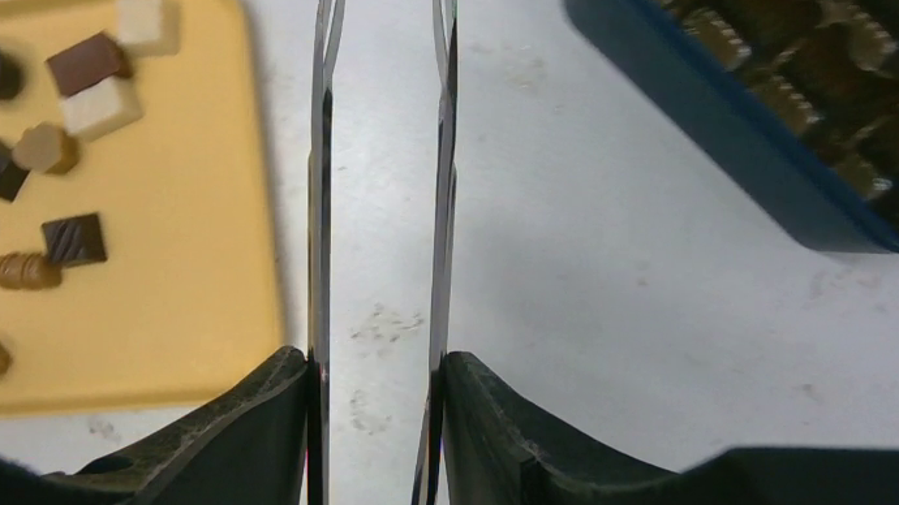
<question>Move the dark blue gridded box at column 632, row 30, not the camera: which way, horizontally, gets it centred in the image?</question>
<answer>Left.</answer>
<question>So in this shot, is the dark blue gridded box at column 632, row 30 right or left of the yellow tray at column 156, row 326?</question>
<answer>Right.</answer>
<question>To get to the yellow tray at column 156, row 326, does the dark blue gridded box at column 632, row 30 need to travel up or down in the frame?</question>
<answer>Down.</answer>
